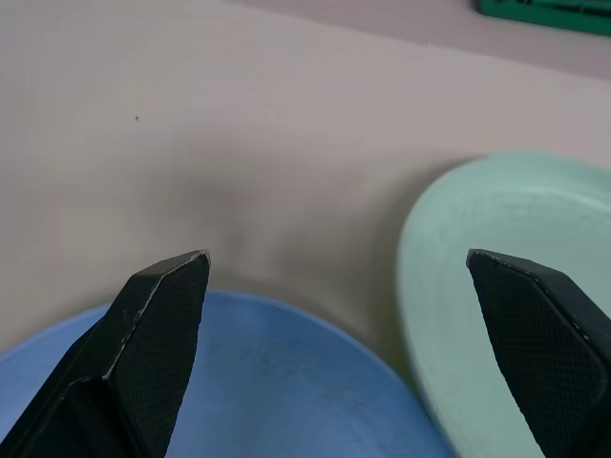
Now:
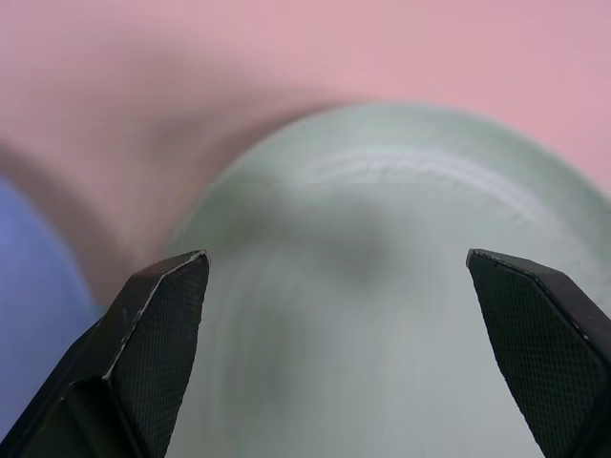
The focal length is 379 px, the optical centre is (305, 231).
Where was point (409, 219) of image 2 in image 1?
hidden
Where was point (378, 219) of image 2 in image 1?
hidden
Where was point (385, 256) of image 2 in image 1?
hidden
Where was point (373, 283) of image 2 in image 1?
hidden
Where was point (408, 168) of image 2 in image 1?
hidden
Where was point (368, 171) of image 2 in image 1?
hidden
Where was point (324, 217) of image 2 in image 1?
hidden
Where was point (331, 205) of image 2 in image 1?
hidden
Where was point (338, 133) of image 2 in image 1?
hidden
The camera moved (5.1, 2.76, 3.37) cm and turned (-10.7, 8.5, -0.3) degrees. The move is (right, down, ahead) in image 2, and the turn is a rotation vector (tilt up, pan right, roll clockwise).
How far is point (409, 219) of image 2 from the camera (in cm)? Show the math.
In image 1: hidden, so can't triangulate
Depth by eye: about 14.9 cm
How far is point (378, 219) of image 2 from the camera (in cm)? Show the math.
In image 1: hidden, so can't triangulate
Depth by eye: about 14.6 cm
